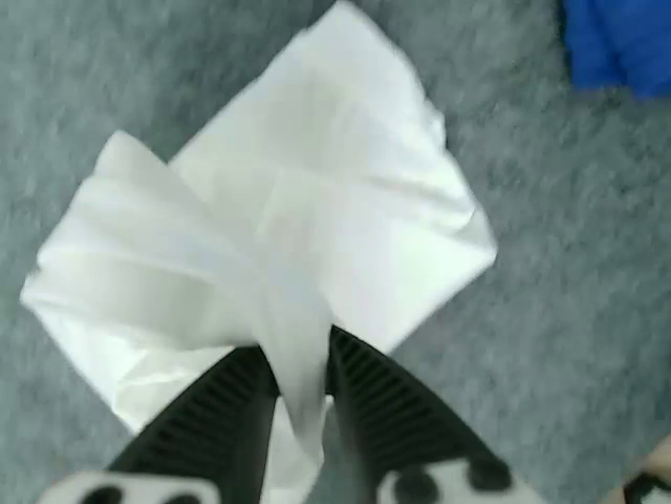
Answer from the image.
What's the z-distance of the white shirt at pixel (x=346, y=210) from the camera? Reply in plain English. The distance between the lens and the white shirt at pixel (x=346, y=210) is 18.8 cm.
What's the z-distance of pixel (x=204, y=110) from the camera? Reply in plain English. The distance between the lens and pixel (x=204, y=110) is 20.1 cm.
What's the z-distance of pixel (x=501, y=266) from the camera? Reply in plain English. The distance between the lens and pixel (x=501, y=266) is 20.0 cm.
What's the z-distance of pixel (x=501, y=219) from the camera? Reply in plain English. The distance between the lens and pixel (x=501, y=219) is 20.0 cm.
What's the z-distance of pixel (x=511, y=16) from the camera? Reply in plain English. The distance between the lens and pixel (x=511, y=16) is 18.7 cm.
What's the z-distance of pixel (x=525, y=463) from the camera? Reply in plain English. The distance between the lens and pixel (x=525, y=463) is 22.2 cm.
